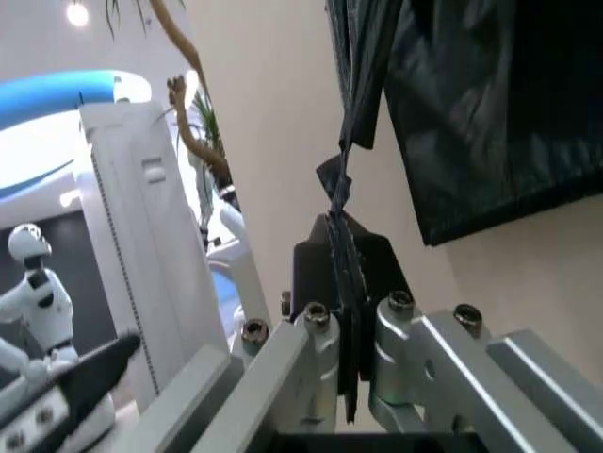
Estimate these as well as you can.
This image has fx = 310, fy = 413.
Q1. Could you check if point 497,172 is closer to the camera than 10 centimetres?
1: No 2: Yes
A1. 1

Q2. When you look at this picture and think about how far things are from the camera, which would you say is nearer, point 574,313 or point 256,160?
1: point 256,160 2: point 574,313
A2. 2

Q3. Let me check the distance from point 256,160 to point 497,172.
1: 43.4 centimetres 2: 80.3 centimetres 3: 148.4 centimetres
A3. 1

